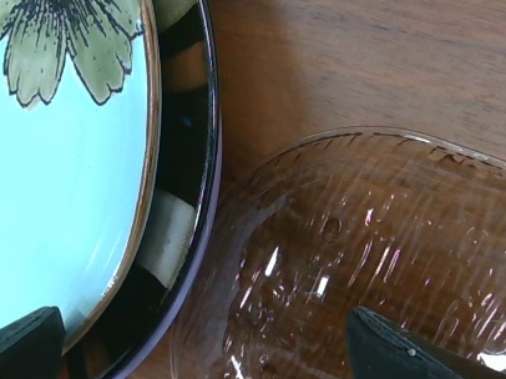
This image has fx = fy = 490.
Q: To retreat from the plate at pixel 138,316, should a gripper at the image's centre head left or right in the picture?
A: Right.
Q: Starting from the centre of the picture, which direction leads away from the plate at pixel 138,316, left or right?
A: Right.
